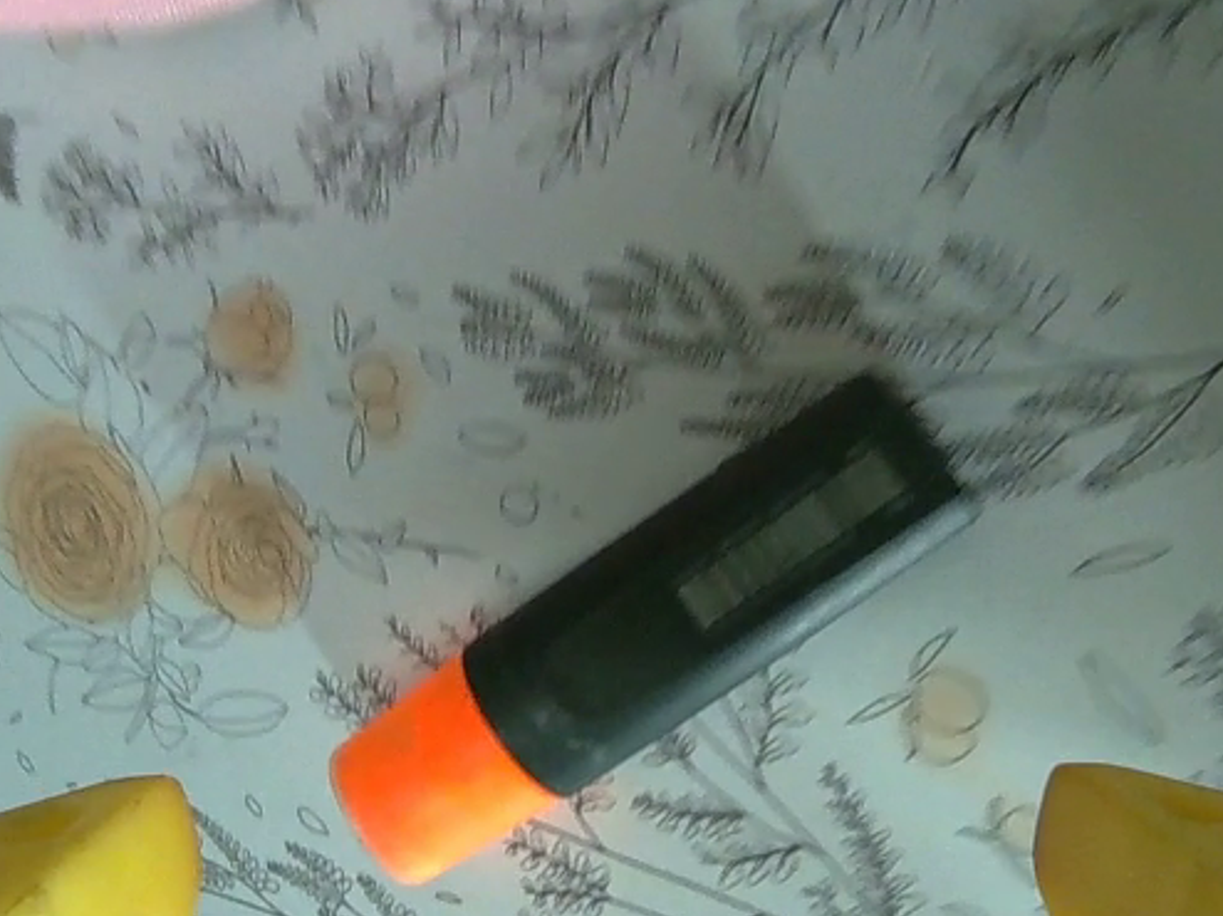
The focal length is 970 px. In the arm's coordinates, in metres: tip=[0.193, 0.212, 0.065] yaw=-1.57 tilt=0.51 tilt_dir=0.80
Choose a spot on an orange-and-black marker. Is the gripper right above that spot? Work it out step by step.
Orange-and-black marker: pixel (649, 617)
Going straight down, the gripper lands at: (727, 688)
Error right in the picture ≈ -0.011 m
Error up in the picture ≈ 0.009 m
Picture right, in the arm's axes = (cos(yaw), sin(yaw)) = (cos(-1.57), sin(-1.57)) = (0.001, -1.000)
Picture up, in the arm's axes = (-sin(yaw), cos(yaw)) = (1.000, 0.001)
Move = error right × picture right + error up × picture up = -0.011 × (0.001, -1.000) + 0.009 × (1.000, 0.001) = (0.009, 0.011) m
Target = tip + move = (0.193, 0.212) + (0.009, 0.011) = (0.202, 0.223) m
Length of the move = √(0.009² + 0.011²) = 0.014 m
Lined up (within 0.02 m)? 0.014 < 0.02, so yes
